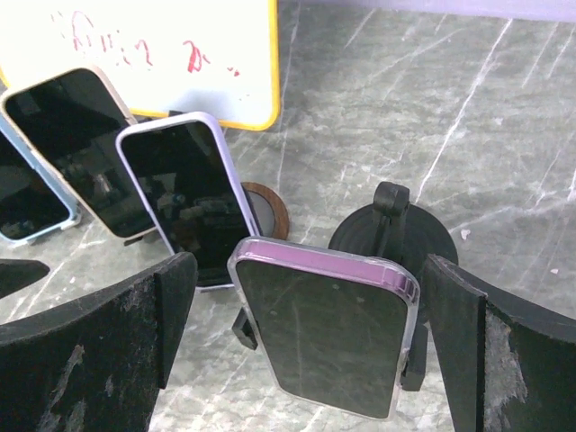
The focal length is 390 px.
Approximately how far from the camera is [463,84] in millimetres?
384

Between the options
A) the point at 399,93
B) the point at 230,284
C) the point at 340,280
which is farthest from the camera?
the point at 399,93

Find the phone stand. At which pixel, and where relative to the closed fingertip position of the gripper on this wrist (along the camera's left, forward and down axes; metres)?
(435, 234), offset (-0.117, 0.174, -0.002)

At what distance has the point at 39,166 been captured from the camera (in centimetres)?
38.7

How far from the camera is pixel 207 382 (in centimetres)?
34.1

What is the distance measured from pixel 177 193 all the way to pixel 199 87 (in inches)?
5.52

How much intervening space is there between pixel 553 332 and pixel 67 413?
93 millimetres

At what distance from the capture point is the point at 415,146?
1.220 ft

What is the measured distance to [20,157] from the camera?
0.376 m

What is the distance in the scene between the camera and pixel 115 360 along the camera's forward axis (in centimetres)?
9.7

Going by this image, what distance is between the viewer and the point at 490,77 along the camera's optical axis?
0.379 m

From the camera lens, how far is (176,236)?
0.325 m

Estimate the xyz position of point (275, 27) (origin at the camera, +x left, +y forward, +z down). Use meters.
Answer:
(0.010, 0.333, -0.161)

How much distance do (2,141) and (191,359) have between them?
25.5 centimetres

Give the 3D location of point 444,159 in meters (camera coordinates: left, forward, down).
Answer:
(-0.149, 0.360, -0.054)

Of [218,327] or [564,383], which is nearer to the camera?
[564,383]

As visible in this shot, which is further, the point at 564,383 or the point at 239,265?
the point at 239,265

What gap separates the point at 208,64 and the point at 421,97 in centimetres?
21.3
